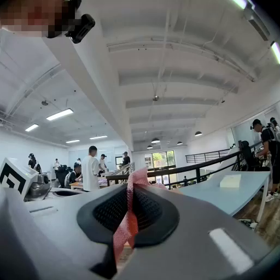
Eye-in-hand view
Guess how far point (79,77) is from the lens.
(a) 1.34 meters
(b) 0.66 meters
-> b
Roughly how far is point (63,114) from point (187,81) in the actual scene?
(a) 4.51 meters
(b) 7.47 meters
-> a
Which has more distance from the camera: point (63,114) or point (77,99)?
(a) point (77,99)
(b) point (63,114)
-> a
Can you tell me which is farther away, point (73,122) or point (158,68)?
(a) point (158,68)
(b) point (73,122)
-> b
